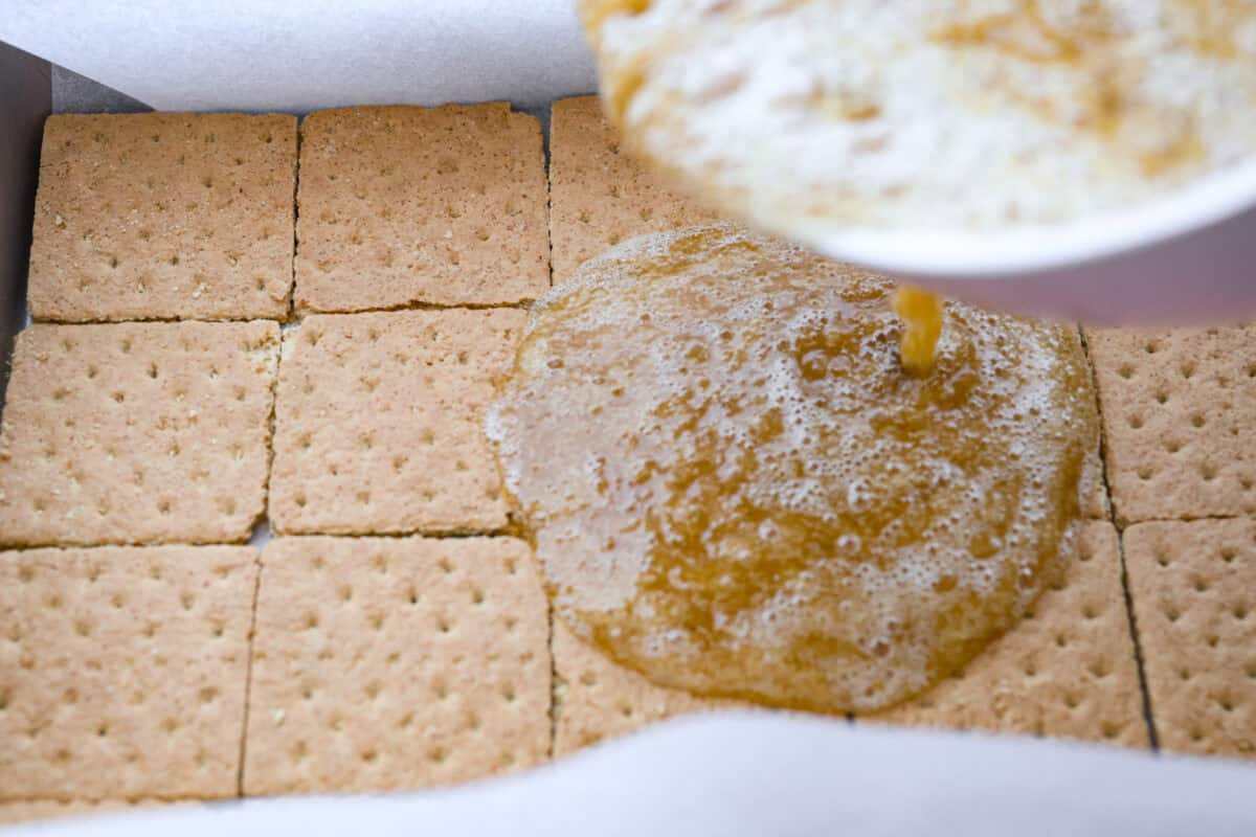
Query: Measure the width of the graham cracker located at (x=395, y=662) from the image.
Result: around 0.063 m
